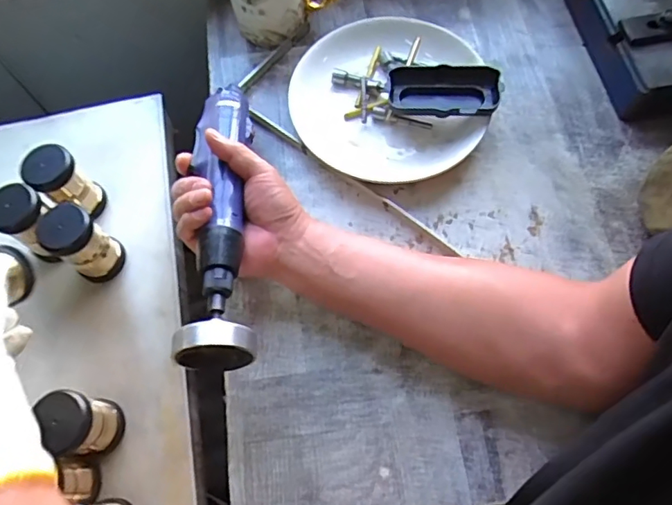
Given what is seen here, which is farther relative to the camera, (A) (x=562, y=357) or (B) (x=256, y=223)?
(B) (x=256, y=223)

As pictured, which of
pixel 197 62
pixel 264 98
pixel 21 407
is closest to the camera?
pixel 21 407

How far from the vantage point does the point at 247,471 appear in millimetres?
440

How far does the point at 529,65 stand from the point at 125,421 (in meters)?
0.546

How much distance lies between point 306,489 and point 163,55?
56.9 centimetres

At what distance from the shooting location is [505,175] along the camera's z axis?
53.5 cm

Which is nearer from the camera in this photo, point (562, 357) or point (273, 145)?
point (562, 357)

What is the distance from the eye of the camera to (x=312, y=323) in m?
0.482

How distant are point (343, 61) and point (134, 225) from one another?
11.06 inches

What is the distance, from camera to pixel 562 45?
588 mm

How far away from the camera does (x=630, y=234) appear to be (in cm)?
50.0

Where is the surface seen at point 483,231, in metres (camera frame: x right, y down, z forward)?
(0.141, -0.021, 0.510)

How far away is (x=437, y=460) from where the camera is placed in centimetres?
44.0

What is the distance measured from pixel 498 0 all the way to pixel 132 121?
452mm

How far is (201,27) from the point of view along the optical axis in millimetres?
651

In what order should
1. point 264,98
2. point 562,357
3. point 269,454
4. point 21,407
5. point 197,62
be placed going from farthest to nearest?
point 197,62 → point 264,98 → point 269,454 → point 562,357 → point 21,407

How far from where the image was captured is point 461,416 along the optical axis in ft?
1.477

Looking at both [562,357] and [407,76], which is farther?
[407,76]

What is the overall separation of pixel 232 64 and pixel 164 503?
1.483ft

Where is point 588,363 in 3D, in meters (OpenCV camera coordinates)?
(0.181, 0.079, 0.387)

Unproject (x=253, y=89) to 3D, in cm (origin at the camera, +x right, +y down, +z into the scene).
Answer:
(-9.3, -18.2, 57.8)

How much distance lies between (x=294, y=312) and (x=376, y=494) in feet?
0.542

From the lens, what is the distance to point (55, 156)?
46.9cm
